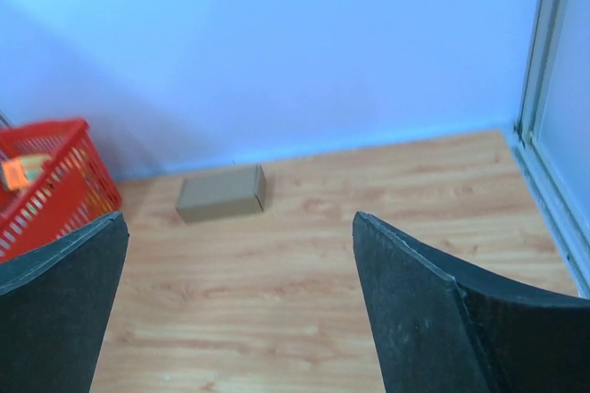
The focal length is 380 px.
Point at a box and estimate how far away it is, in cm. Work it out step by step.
Position in the image: (220, 196)
Edge pixels: (217, 173), (224, 217)
Apparent span = sqrt((224 - 217)^2 + (217 - 173)^2) = 45 px
True span ≈ 10.1 cm
Distance from the camera = focal length * true span / apparent span = 380 * 10.1 / 45 = 85.3 cm
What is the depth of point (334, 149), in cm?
85.9
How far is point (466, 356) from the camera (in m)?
0.07
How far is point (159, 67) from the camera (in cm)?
81.7
